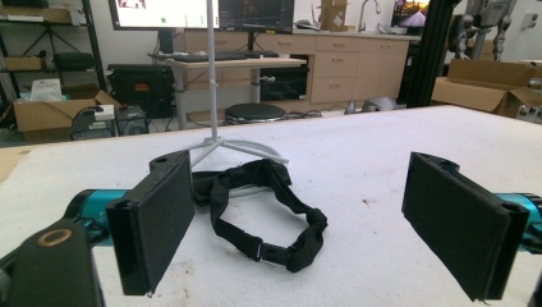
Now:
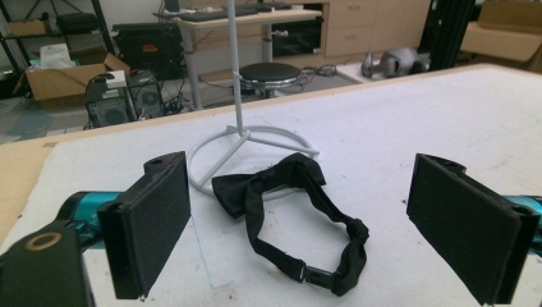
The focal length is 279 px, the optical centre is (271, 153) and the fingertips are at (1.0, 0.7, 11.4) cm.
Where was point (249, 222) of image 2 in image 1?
[212, 208]
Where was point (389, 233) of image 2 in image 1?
[348, 225]
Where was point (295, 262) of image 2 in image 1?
[253, 239]
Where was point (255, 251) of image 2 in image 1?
[216, 233]
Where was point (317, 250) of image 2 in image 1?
[277, 236]
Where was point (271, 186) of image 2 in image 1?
[239, 183]
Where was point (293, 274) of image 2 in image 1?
[250, 252]
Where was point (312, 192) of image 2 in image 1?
[277, 188]
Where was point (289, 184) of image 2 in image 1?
[257, 183]
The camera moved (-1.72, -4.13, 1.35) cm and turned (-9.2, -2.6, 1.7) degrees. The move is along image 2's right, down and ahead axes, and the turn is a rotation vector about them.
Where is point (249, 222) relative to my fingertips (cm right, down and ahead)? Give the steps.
Match in image 1: (212, 208)
Lens distortion: small
Corrected for the turn = (212, 208) rotated by (9.2, 2.6, -1.7) degrees = (227, 164)
Parallax in y = 164 - 222 = -58 px
Pixels from centre = 164 - 153 = 11 px
Depth = (focal length · move down - pixels from centre · move ahead) / parallax = (279 · (-4.13) - 11 · 1.35) / (-58) = (-1152.27 - 14.85) / (-58) = -1167.12 / (-58) = 20.1 cm
Right of the camera = (x - centre x) · depth / focal length = (249 - 271) · 20.1 / 279 = -1.6 cm
Down from the camera = (y - centre y) · depth / focal length = (222 - 153) · 20.1 / 279 = 5.0 cm
Offset = (right, down, depth) - fingertips = (-1.6, 5.0, 20.1) - (1.0, 0.7, 11.4) = (-2.6, 4.3, 8.7) cm
Between the fingers? no
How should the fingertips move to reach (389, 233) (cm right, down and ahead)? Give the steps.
Match in image 1: (348, 225)
Lens distortion: small
Corrected for the turn = (348, 225) rotated by (9.2, 2.6, -1.7) degrees = (361, 177)
Parallax in y = 177 - 233 = -56 px
Pixels from centre = 177 - 153 = 24 px
Depth = (focal length · move down - pixels from centre · move ahead) / parallax = (279 · (-4.13) - 24 · 1.35) / (-56) = (-1152.27 - 32.4) / (-56) = -1184.67 / (-56) = 21.2 cm
Right of the camera = (x - centre x) · depth / focal length = (389 - 271) · 21.2 / 279 = 9.0 cm
Down from the camera = (y - centre y) · depth / focal length = (233 - 153) · 21.2 / 279 = 6.1 cm
Offset = (right, down, depth) - fingertips = (9.0, 6.1, 21.2) - (1.0, 0.7, 11.4) = (8.0, 5.4, 9.8) cm
Between the fingers? no
